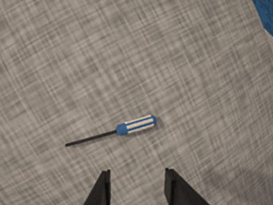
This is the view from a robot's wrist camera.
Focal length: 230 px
<question>How far into the scene is the screwdriver @ (124, 128), counting from the camera (centimeters)? Reply in plain English.</question>
<answer>The camera is separated from the screwdriver @ (124, 128) by 22.0 cm.</answer>
<question>If I drew a straight line from the surface at (182, 22) to the screwdriver @ (124, 128), how long would it be (centimeters)? Reply in plain English.</question>
<answer>The straight-line distance between the surface at (182, 22) and the screwdriver @ (124, 128) is 12.9 cm.</answer>
<question>Along the viewing direction, how far away is the surface at (92, 42) (centimeters)? Reply in plain English.</question>
<answer>Looking through the camera, the surface at (92, 42) is about 21.3 cm away.</answer>
<question>Between the surface at (92, 42) and the surface at (67, 38), how far is it (centimeters)? Reply in plain English.</question>
<answer>The actual distance between the surface at (67, 38) and the surface at (92, 42) is close to 2.5 cm.</answer>
<question>Estimate the camera's range to the surface at (182, 22). Measure in centimeters. Reply in plain English.</question>
<answer>The image puts the surface at (182, 22) at a depth of 23.5 cm.</answer>
<question>does the surface at (67, 38) exceed 30 cm in distance from the camera</question>
<answer>no</answer>
